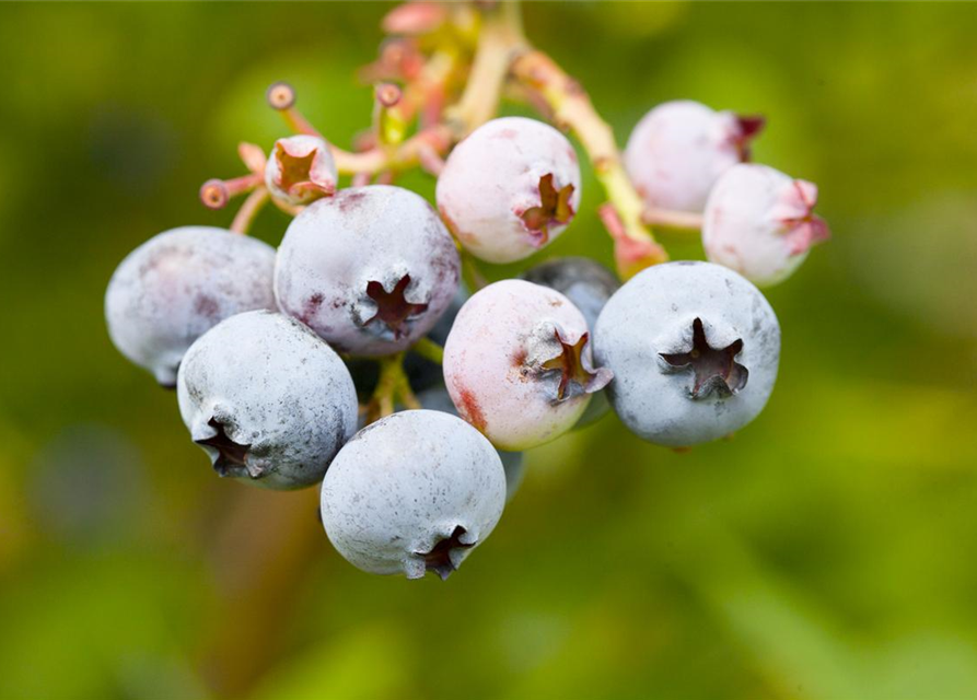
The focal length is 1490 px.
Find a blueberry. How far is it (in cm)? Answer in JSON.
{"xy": [688, 353], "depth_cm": 11.5}
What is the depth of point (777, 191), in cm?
12.7
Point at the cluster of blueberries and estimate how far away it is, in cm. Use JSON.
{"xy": [493, 337], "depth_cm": 11.3}
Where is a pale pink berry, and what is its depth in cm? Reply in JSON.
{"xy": [521, 363], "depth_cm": 11.3}
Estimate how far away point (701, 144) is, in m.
0.14
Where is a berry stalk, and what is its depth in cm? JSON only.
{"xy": [597, 152], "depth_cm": 13.6}
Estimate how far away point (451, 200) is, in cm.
12.1
